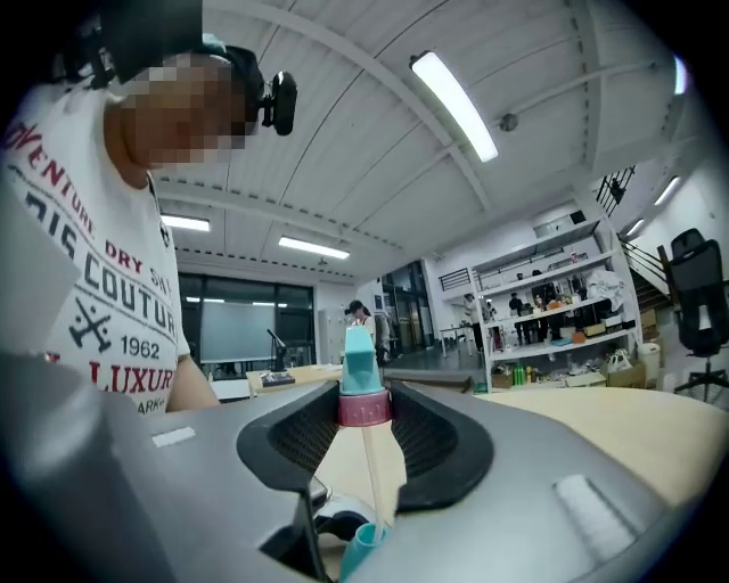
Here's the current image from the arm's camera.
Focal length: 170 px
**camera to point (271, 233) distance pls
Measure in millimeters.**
The depth is 2558 millimeters.

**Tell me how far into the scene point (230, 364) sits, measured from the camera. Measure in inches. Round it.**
I'd say 115 inches.

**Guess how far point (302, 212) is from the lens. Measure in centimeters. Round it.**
The depth is 222 centimeters.

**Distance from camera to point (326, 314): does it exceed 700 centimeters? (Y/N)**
N.

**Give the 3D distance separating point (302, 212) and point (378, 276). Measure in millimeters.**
Roughly 2413 millimeters.

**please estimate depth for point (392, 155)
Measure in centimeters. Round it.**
Somewhere near 153 centimeters.

